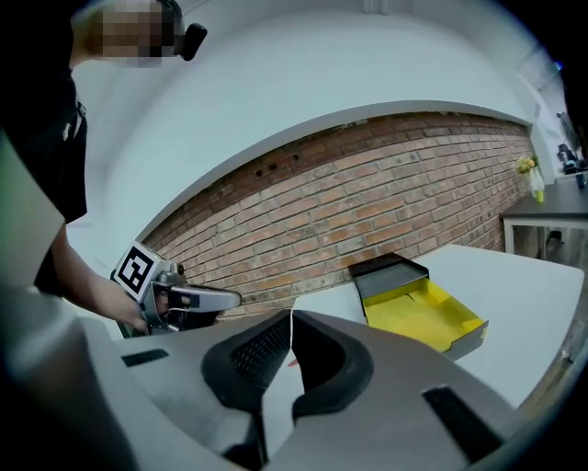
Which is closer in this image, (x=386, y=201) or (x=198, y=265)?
(x=386, y=201)

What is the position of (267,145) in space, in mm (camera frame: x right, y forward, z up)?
(-110, 519, 403)

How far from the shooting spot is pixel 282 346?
0.09 meters

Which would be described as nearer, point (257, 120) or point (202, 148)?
point (257, 120)

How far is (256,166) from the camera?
0.62 m

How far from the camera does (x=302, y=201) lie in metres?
0.60

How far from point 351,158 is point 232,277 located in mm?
823

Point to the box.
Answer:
(418, 313)

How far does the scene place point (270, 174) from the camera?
0.61 m

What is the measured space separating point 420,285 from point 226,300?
47.4cm

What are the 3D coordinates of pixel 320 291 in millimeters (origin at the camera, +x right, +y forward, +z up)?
(121, 607, -231)

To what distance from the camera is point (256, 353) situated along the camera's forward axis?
0.216 feet

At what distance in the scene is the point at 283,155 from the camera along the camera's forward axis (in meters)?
0.59

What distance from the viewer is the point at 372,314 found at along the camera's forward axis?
0.32 metres

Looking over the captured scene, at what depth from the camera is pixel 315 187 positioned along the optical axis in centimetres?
58.0

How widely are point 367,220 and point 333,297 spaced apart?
0.35 m

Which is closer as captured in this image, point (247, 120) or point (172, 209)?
point (247, 120)

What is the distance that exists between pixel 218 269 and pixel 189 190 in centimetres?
44.5
